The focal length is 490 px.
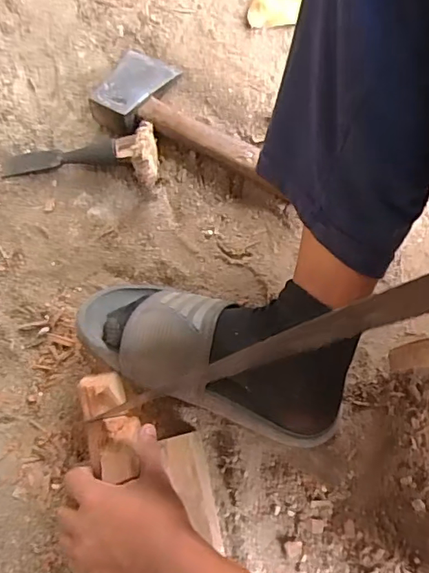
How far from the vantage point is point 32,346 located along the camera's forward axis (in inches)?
20.76

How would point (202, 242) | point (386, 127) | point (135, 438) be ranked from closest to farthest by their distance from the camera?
point (386, 127) → point (135, 438) → point (202, 242)

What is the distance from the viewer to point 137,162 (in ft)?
1.735

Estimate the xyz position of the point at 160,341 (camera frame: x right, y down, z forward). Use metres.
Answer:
(-0.047, 0.048, 0.428)

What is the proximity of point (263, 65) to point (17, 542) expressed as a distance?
58.1 centimetres

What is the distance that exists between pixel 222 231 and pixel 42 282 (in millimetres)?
210

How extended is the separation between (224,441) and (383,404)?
164 millimetres

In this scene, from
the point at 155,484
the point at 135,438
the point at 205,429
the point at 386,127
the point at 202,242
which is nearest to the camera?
the point at 386,127

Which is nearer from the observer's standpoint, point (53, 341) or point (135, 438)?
point (135, 438)

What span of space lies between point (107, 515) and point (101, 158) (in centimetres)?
38.9

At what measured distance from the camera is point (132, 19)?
0.615 m

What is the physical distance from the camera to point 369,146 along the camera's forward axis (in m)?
0.339

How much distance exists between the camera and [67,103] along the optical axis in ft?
1.970

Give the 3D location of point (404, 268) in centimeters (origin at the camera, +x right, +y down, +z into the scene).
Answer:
(20.3, -2.0, 52.4)

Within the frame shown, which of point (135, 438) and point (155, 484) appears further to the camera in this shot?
point (135, 438)

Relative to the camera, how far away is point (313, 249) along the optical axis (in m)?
0.406

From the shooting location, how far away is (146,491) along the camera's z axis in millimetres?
382

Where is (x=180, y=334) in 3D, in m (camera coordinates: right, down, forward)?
(-0.030, 0.041, 0.427)

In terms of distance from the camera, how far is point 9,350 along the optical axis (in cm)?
52.5

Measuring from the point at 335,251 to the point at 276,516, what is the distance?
0.909 feet

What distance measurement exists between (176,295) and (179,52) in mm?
317

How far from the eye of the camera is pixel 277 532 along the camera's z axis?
0.479 meters

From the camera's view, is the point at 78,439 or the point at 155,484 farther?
the point at 78,439
